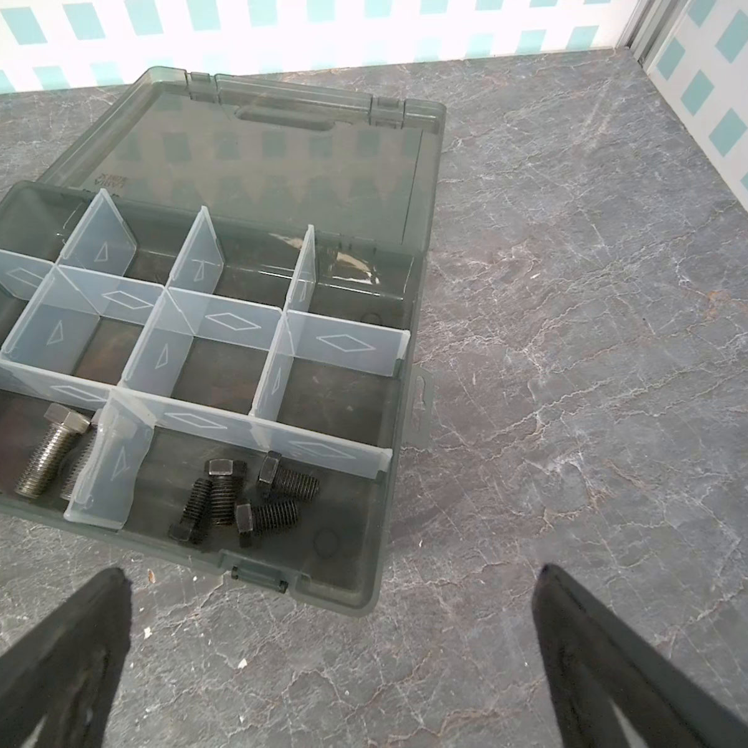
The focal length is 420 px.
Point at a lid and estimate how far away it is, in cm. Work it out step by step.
Location: (286, 154)
Opposite edges: (100, 118), (436, 179)
Apparent size = √((436 - 100)² + (179 - 118)²) = 341 px
Real size ≈ 30.5 cm
Depth = focal length · real size / apparent size = 420 · 30.5 / 341 = 37.6 cm
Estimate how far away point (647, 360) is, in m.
0.287
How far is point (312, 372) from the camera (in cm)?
28.1
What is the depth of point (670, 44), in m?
0.460
